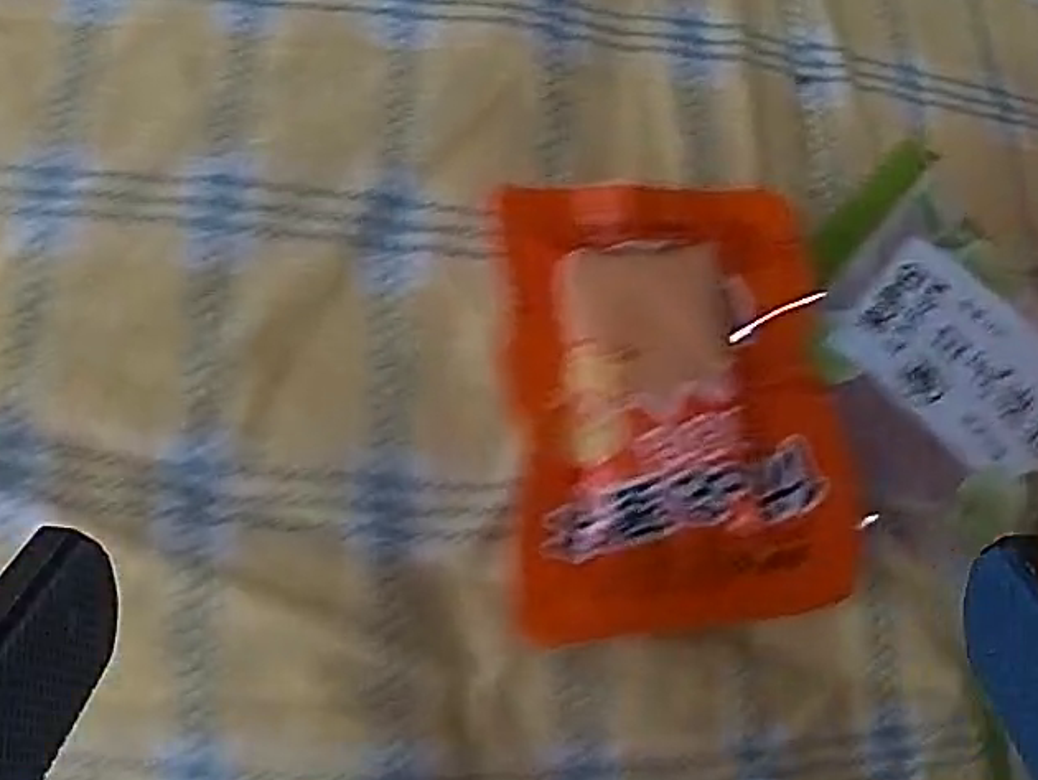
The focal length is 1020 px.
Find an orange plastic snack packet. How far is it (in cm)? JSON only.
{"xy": [687, 492], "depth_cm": 15.7}
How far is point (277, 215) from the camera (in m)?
0.164
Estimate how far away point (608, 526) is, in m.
0.154
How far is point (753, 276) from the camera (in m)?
0.179
